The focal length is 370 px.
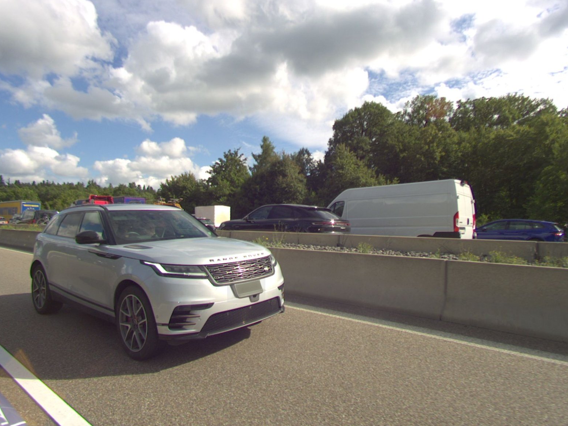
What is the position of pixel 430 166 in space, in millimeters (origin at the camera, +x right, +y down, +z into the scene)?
(16795, -5129, 42129)

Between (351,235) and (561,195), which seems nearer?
(351,235)

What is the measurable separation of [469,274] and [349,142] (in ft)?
167

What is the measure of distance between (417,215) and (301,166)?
4797cm

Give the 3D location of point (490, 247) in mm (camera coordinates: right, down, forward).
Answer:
(3335, 548, 5966)

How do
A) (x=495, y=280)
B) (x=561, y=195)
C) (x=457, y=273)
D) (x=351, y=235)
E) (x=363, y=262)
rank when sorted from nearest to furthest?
(x=495, y=280)
(x=457, y=273)
(x=363, y=262)
(x=351, y=235)
(x=561, y=195)

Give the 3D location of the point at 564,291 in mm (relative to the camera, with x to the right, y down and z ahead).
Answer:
(3277, 894, 4341)

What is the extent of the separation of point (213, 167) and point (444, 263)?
55.5 metres

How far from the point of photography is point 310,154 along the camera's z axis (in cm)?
6064

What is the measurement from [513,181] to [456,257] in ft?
137

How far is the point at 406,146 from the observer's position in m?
49.6

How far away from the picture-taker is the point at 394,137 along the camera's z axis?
172ft

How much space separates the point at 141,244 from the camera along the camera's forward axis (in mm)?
5628

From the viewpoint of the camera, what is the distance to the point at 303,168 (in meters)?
58.8

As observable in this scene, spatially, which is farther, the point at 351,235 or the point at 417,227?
the point at 417,227

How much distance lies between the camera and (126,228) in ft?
23.4

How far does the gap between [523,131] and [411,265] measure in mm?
44440

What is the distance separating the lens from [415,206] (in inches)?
465

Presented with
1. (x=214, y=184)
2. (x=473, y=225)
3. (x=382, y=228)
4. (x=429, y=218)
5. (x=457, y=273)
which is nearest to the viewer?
(x=457, y=273)

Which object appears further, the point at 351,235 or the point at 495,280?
the point at 351,235

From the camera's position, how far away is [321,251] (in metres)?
7.27

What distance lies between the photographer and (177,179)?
62776 mm

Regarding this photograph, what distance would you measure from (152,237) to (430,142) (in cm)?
4535
